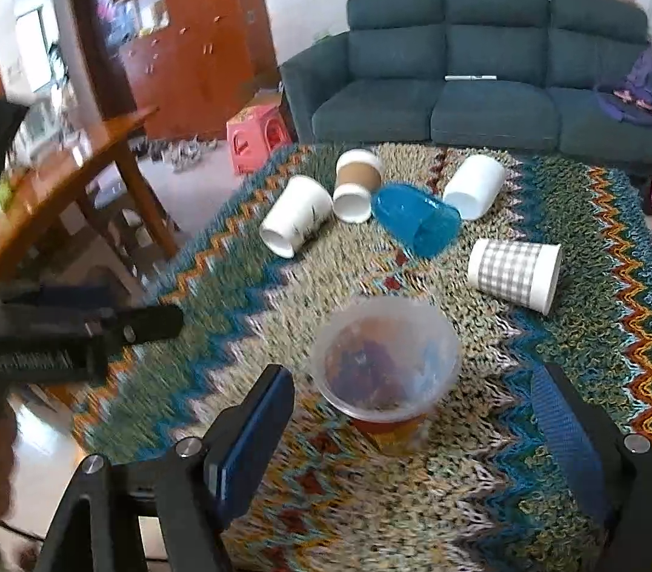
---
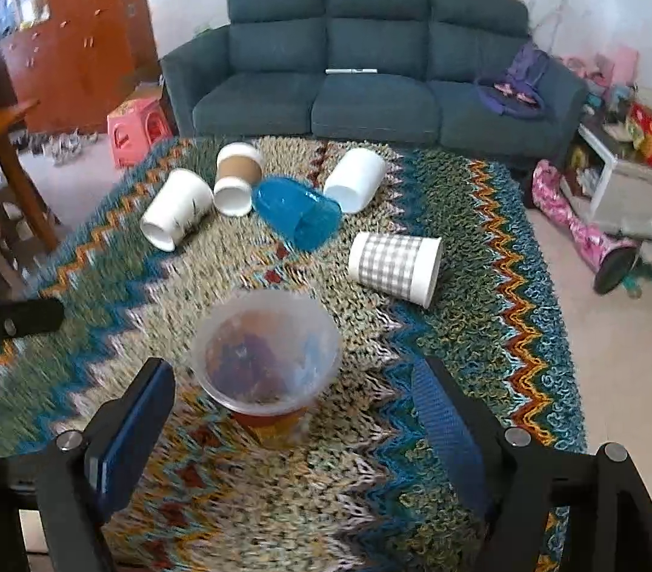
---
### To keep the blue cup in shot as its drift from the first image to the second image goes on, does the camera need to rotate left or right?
left

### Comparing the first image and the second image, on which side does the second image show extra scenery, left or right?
right

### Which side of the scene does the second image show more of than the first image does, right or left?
right

